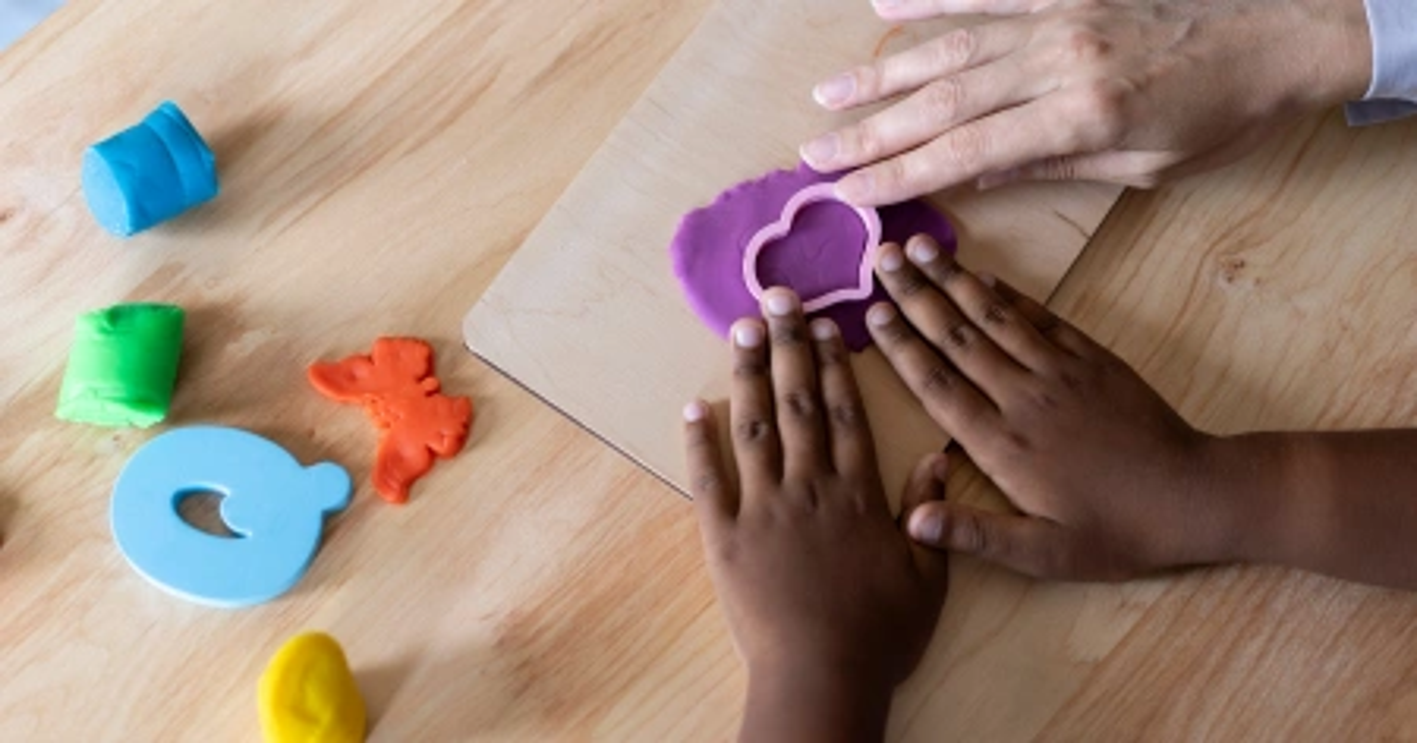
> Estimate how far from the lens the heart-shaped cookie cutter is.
About 28 inches.
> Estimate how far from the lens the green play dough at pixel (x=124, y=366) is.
About 26 inches.
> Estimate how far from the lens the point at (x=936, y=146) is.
About 28 inches.
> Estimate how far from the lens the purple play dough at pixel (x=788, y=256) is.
About 28 inches.
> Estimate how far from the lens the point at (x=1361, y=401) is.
About 28 inches.
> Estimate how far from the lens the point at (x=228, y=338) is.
About 28 inches.
